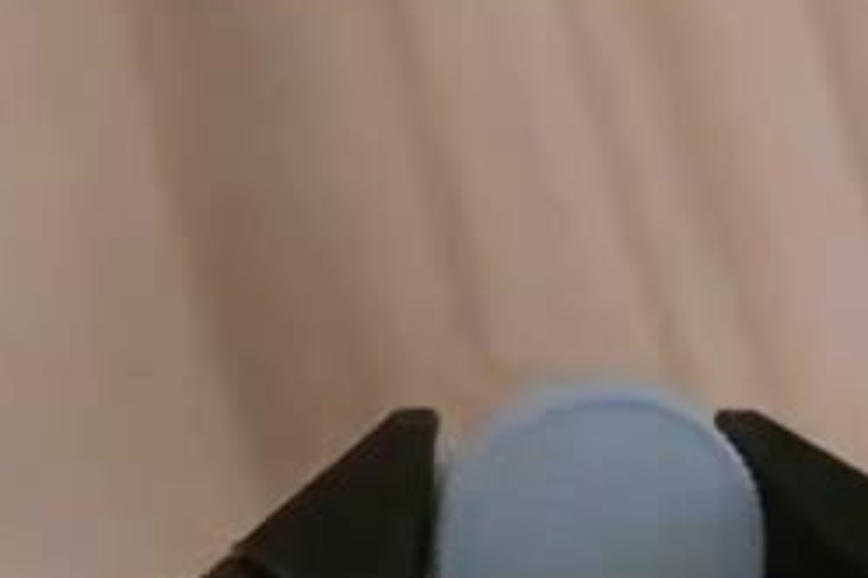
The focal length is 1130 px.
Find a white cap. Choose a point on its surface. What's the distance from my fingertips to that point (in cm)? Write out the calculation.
Where the fingertips would meet: at (590, 453), depth: about 10.9 cm
White cap: at (596, 509), depth: about 8.4 cm
Ahead = object depth - fingertip depth = 8.4 - 10.9 = -2.5 cm
Right of the fingertips: about -0.2 cm
Down from the fingertips: about 0.0 cm
Straight-line distance = sqrt(ahead^2 + right^2 + down^2) = sqrt((-2.5)^2 + (-0.2)^2 + 0.0^2) = 2.5 cm
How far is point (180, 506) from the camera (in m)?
0.211
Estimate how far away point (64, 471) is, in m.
0.206
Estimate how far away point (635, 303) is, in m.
0.236
